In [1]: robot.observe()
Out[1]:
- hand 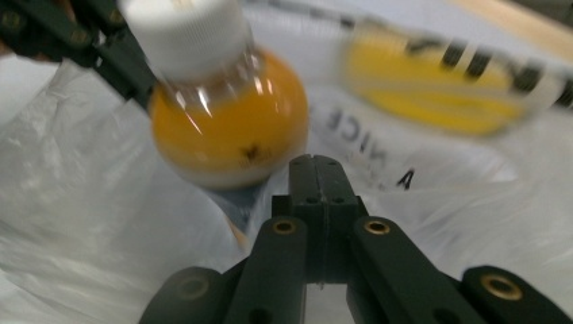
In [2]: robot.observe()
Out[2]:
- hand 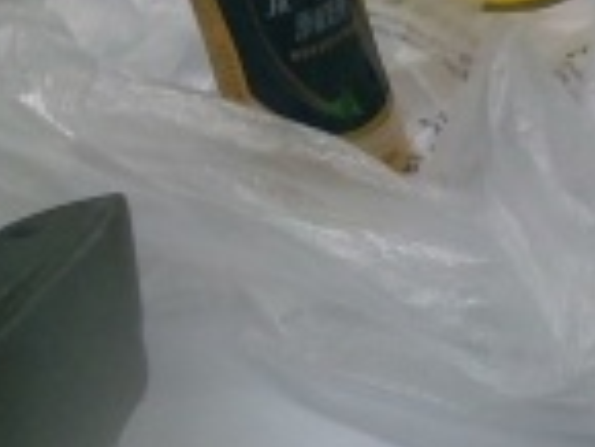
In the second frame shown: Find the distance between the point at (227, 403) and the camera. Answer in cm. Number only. 24.5
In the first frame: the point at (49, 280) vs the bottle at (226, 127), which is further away point at (49, 280)
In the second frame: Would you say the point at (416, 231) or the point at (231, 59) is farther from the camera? point at (231, 59)
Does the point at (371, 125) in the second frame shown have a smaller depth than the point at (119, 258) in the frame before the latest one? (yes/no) No
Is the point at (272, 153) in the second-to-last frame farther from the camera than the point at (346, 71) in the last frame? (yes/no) No
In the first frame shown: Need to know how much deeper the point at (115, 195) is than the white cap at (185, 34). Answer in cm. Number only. 16.4
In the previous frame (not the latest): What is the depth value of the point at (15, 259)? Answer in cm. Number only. 22.4
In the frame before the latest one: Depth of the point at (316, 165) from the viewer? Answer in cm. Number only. 10.5
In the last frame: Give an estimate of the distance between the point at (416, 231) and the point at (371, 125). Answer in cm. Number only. 6.6
